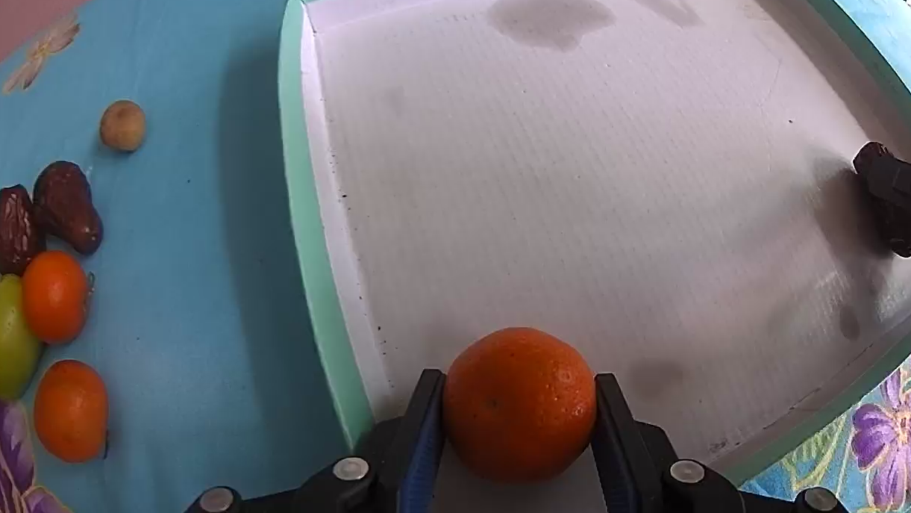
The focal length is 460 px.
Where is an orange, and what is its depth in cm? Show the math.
Pixel: (518, 399)
Edges: (443, 405), (595, 405)
Apparent size = 595 - 443 = 152 px
Actual size ≈ 3.6 cm
Distance from the camera = focal length × actual size / apparent size = 460 × 3.6 / 152 = 10.9 cm
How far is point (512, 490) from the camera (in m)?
0.12
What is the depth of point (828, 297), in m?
0.15
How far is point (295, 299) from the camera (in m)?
0.13
